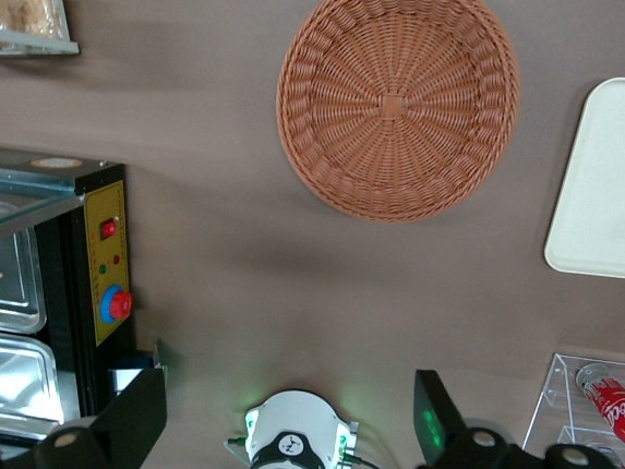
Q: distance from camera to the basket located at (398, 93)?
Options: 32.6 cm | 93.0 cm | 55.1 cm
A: 55.1 cm
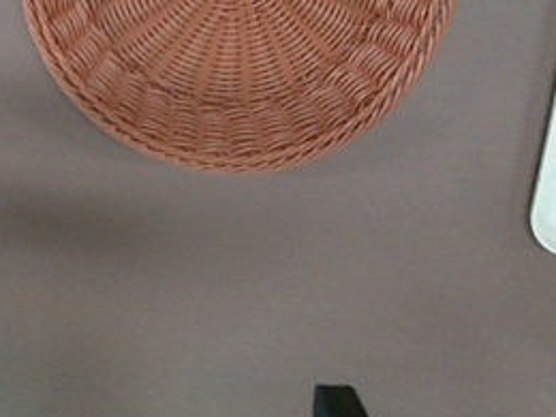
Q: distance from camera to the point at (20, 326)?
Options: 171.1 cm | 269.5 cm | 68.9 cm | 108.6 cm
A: 68.9 cm
